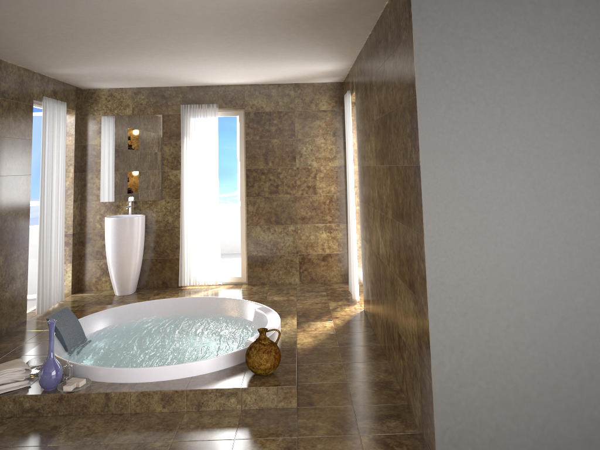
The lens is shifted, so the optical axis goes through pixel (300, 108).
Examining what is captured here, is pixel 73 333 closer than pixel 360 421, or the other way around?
pixel 360 421

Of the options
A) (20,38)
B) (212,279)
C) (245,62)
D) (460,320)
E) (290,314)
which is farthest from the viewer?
(212,279)

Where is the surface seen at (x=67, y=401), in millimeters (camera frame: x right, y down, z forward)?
(-1392, 1753, 3035)

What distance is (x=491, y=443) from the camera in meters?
2.44

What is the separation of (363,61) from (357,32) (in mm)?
531

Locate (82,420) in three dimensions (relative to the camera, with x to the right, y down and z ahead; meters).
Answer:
(-1.27, 1.82, 2.96)

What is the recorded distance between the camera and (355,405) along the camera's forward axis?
3.05 metres

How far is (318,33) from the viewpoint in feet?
13.4

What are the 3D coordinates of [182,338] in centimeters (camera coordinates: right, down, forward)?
(-95, 186, 409)

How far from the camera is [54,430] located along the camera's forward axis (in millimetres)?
2853

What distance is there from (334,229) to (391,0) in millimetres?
3781

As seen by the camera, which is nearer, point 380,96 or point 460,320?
point 460,320

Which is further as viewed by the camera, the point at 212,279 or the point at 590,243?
the point at 212,279

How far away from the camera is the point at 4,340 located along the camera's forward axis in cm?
441

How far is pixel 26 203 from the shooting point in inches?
199

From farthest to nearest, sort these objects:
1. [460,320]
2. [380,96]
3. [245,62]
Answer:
[245,62] > [380,96] > [460,320]

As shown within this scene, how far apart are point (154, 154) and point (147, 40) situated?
8.46 ft

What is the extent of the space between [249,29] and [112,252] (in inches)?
137

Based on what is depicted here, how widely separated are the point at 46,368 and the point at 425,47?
2.94 metres

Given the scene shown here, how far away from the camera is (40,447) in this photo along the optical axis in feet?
8.80

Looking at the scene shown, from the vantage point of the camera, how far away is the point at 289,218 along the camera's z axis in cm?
631

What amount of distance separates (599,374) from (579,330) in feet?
0.73

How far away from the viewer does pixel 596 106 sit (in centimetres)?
263
